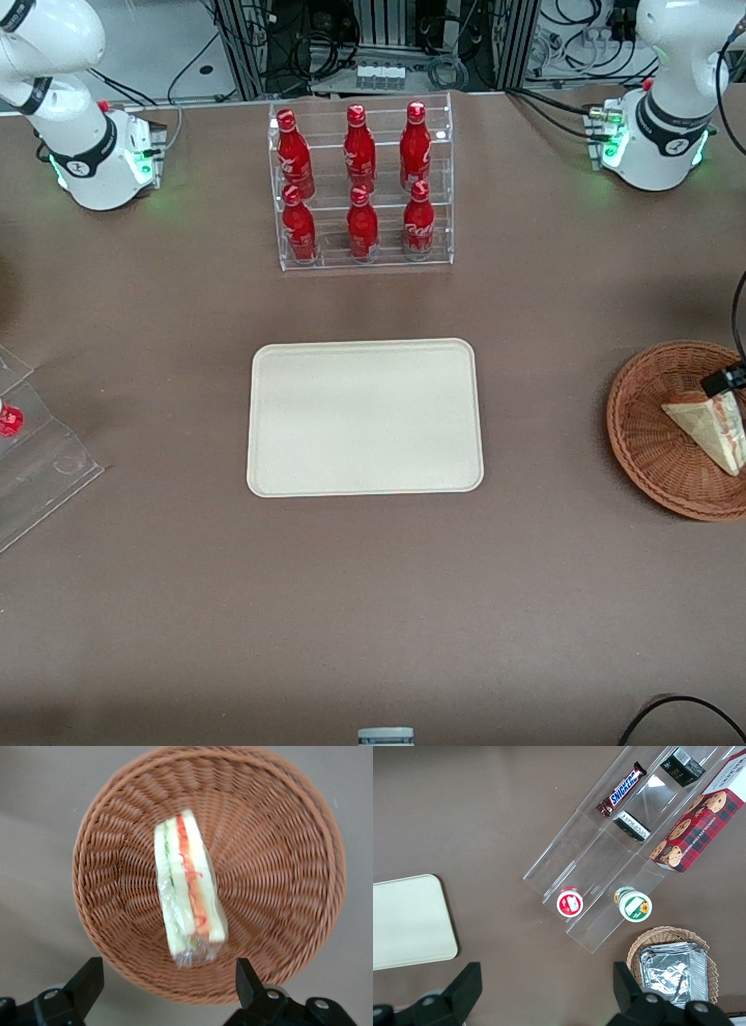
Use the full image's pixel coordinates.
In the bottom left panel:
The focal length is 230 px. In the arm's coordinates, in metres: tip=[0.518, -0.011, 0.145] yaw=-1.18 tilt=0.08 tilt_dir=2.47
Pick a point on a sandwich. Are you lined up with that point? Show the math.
Sandwich: pixel (187, 892)
Spot straight below the gripper: (177, 939)
Gap right in the image ~ 0.010 m
Gap up in the image ~ 0.041 m
Image right, in the arm's axes = (cos(yaw), sin(yaw)) = (cos(-1.18), sin(-1.18)) = (0.381, -0.925)
Image up, in the arm's axes = (-sin(yaw), cos(yaw)) = (0.925, 0.381)
Move = gap right * image right + gap up * image up = 0.010 * (0.381, -0.925) + 0.041 * (0.925, 0.381) = (0.042, 0.006) m
Target = tip + move = (0.518, -0.011) + (0.042, 0.006) = (0.560, -0.005) m
Length of the move = sqrt(0.042**2 + 0.006**2) = 0.042 m
Lined up (within 0.02 m)? 0.042 >= 0.02, so no
